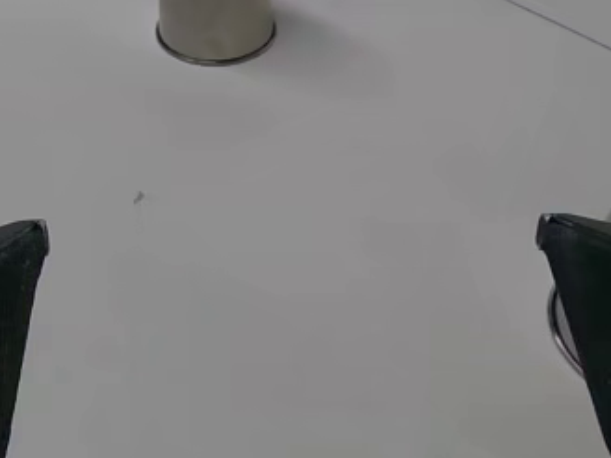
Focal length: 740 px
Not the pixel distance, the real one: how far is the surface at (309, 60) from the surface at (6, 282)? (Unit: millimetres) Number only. 261
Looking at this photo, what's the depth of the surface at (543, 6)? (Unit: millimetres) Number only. 367
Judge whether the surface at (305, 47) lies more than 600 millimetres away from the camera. no
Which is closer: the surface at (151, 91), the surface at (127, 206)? surface at (127, 206)
